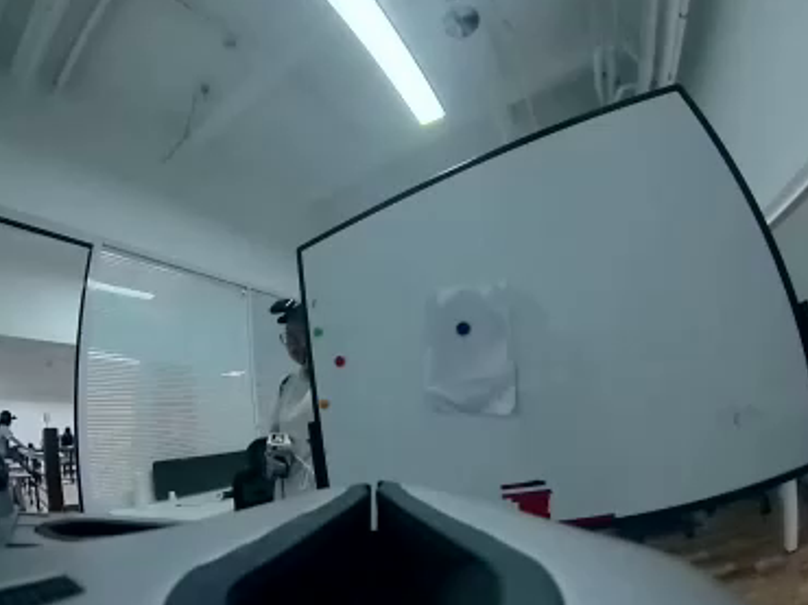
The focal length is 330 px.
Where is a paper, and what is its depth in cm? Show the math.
Position in the image: (470, 374)
Edges: (471, 287), (471, 413)
Span in the image = 413 − 287 = 126 px
Real span ≈ 29.0 cm
Distance from the camera = focal length × real span / span in the image = 330 × 29.0 / 126 = 76.0 cm
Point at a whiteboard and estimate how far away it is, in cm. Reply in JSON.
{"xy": [664, 389], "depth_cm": 49.8}
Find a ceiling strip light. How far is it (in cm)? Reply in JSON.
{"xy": [378, 31], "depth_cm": 135.5}
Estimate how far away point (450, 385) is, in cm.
74.1
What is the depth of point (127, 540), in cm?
5.7
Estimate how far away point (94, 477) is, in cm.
142.6
